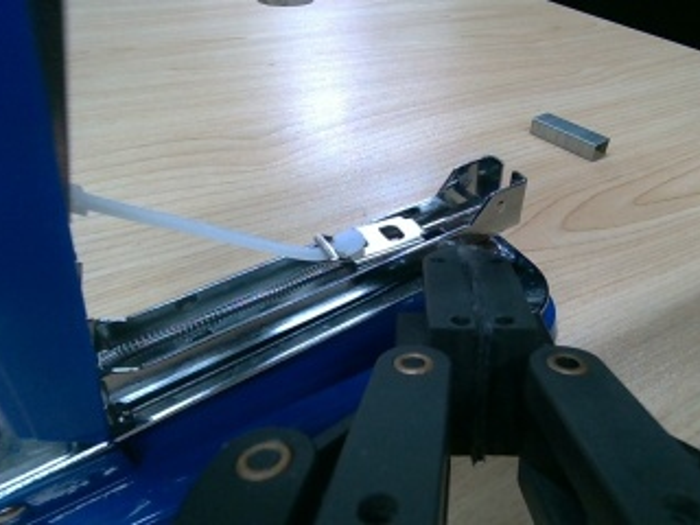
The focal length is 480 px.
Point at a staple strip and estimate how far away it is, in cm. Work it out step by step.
Pixel: (572, 136)
Opposite edges: (532, 119), (604, 152)
Apparent size = sqrt((604 - 532)**2 + (152 - 119)**2) = 79 px
Actual size ~ 3.8 cm
Distance = focal length * actual size / apparent size = 480 * 3.8 / 79 = 23.1 cm
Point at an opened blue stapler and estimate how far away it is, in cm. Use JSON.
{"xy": [278, 318], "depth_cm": 9.9}
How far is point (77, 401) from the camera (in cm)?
7.6
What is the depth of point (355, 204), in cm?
18.0
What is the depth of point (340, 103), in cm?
25.2
